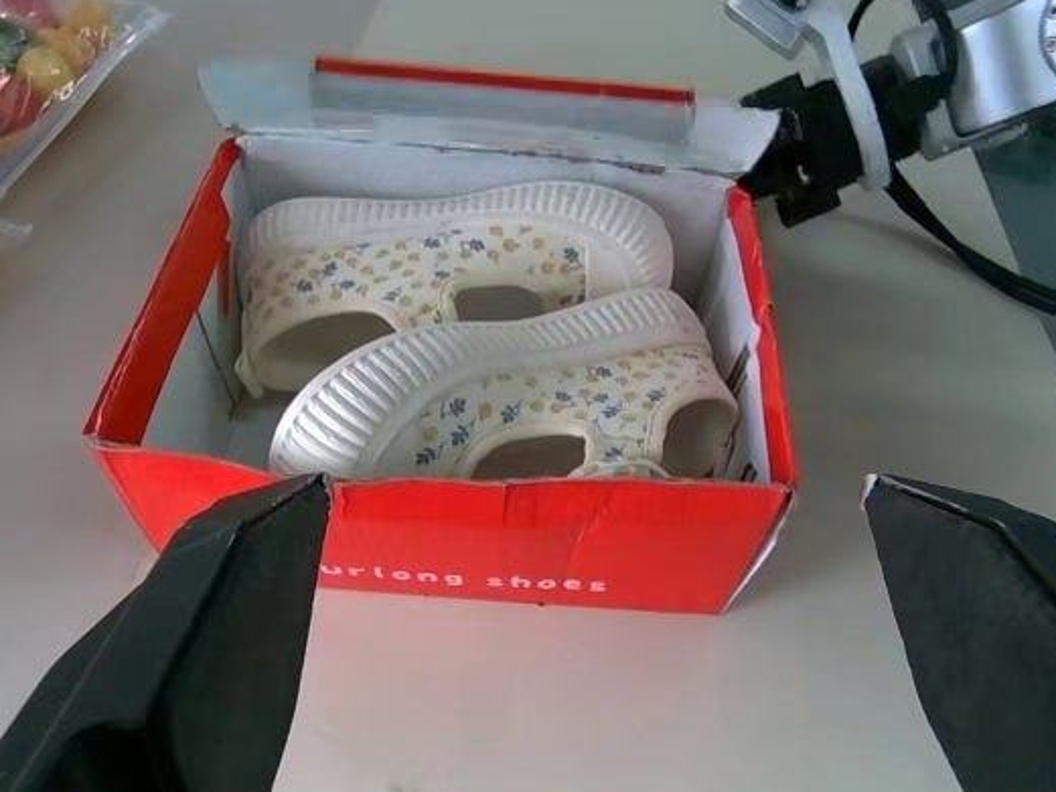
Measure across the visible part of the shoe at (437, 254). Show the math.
Real size ≈ 14.9 cm
Edges: (244, 308), (635, 200)
Apparent size = √((635 - 244)² + (308 - 200)²) = 406 px
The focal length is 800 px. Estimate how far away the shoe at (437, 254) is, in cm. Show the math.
Distance = focal length · real size / apparent size = 800 · 14.9 / 406 = 29.4 cm
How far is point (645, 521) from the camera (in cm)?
22.7
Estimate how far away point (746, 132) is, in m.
0.295
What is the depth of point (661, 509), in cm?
22.2
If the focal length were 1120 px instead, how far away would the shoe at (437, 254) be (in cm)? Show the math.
Distance = focal length · real size / apparent size = 1120 · 14.9 / 406 = 41.1 cm
